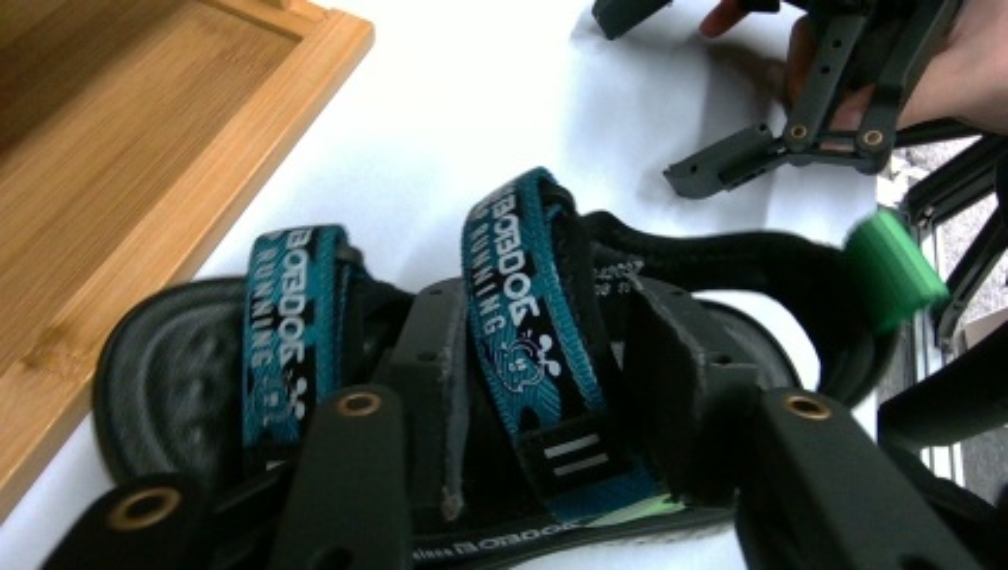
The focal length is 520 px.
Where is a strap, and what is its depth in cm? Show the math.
Pixel: (536, 331)
Opposite edges: (499, 188), (595, 513)
Apparent size = sqrt((595 - 499)^2 + (513 - 188)^2) = 339 px
Physical size ≈ 6.1 cm
Distance = focal length * physical size / apparent size = 520 * 6.1 / 339 = 9.4 cm
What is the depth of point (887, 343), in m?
0.100
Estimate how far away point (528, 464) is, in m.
0.090
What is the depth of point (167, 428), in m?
0.117
